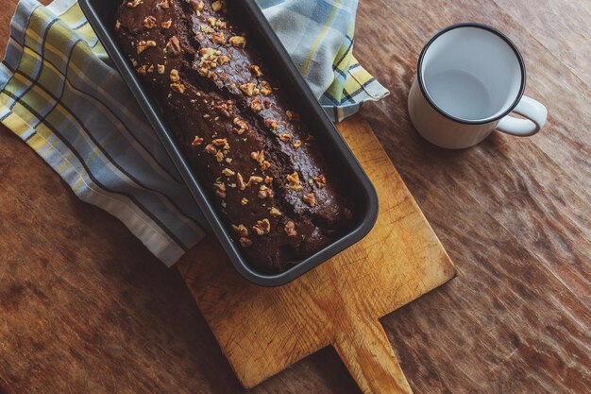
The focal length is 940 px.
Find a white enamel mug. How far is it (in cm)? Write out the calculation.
Pixel: (471, 88)
Edge pixels: (417, 70), (547, 113)
Apparent span = √((547 - 417)² + (113 - 70)²) = 137 px
True span ≈ 11.0 cm
Distance from the camera = focal length · true span / apparent span = 940 · 11.0 / 137 = 75.5 cm
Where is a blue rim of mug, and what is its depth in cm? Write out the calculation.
Pixel: (484, 28)
Edge pixels: (418, 58), (524, 88)
Apparent span = √((524 - 418)² + (88 - 58)²) = 110 px
True span ≈ 8.6 cm
Distance from the camera = focal length · true span / apparent span = 940 · 8.6 / 110 = 73.5 cm
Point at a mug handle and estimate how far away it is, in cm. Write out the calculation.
Pixel: (525, 124)
Edge pixels: (502, 131), (545, 107)
Apparent span = √((545 - 502)² + (131 - 107)²) = 49 px
True span ≈ 3.8 cm
Distance from the camera = focal length · true span / apparent span = 940 · 3.8 / 49 = 72.9 cm
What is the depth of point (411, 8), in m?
0.797
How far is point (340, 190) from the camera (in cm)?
70.3
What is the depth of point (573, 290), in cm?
77.4
